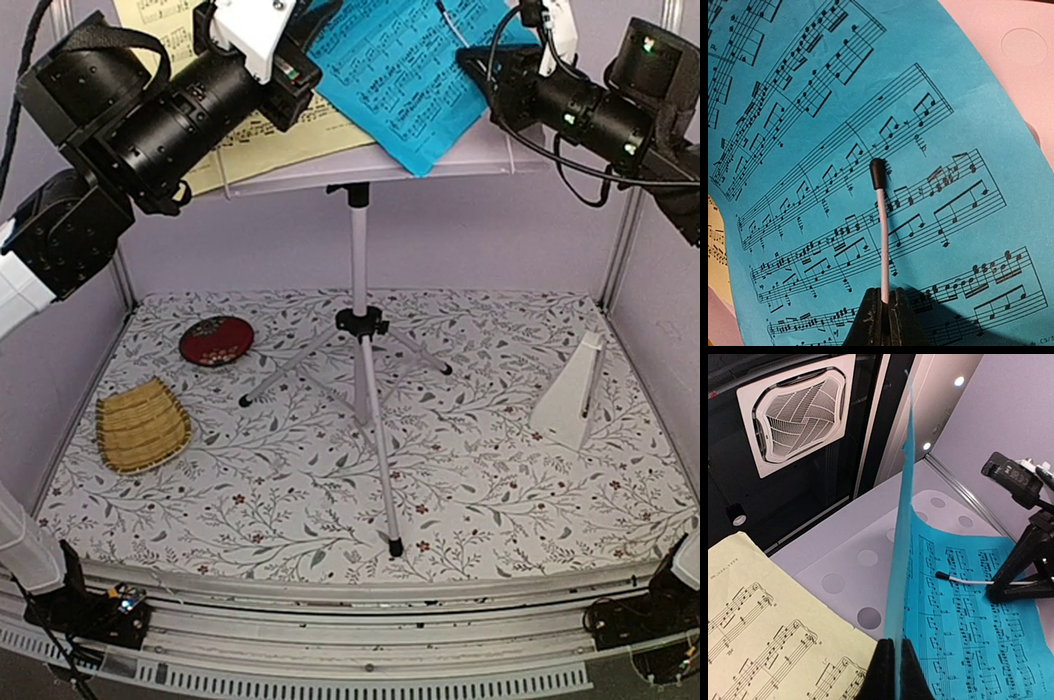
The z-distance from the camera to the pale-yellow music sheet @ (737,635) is 0.15 metres.
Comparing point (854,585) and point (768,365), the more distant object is point (768,365).
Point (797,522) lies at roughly 3.31 metres from the camera.
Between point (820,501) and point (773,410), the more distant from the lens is point (820,501).
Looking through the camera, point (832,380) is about 1.64 metres away.
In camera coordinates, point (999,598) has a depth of 0.20 metres.
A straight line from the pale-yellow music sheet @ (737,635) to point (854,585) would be 0.10 metres long.
